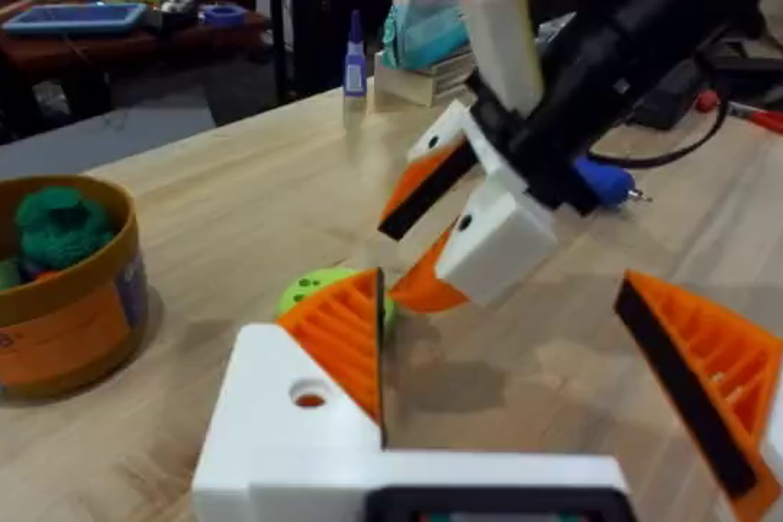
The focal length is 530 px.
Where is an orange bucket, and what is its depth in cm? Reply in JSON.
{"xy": [39, 335], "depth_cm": 30.5}
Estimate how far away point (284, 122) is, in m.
0.719
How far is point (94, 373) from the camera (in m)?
0.349
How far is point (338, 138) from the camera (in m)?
0.682
